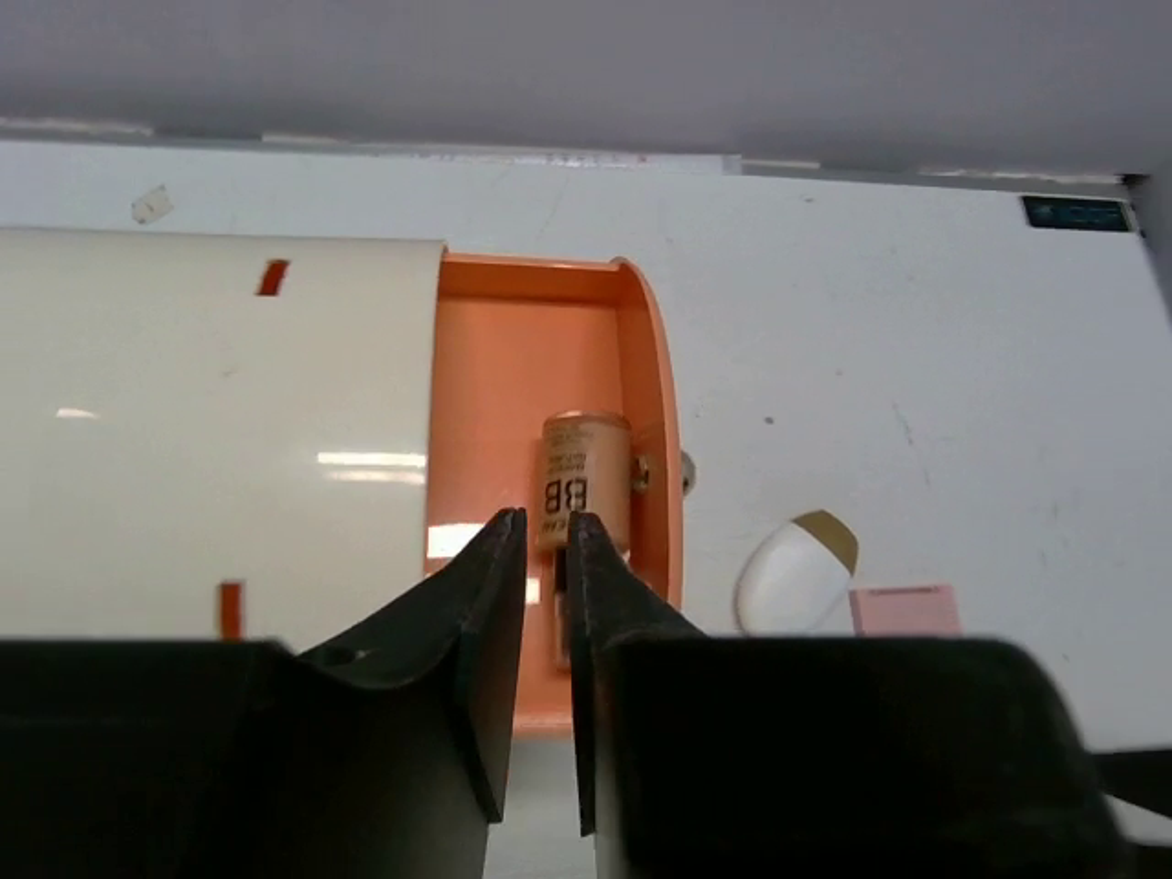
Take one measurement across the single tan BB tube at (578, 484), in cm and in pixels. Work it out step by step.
True size ≈ 3.6 cm
Endpoints: (539, 484), (632, 484)
Size in the image = 632 − 539 = 93 px
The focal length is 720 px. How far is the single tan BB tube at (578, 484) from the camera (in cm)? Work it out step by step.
Depth = focal length × true size / size in the image = 720 × 3.6 / 93 = 27.9 cm
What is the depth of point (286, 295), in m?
0.24
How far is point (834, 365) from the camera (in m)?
0.55
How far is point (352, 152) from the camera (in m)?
0.55
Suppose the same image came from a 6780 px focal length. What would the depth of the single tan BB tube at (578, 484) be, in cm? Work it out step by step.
Depth = focal length × true size / size in the image = 6780 × 3.6 / 93 = 262.5 cm
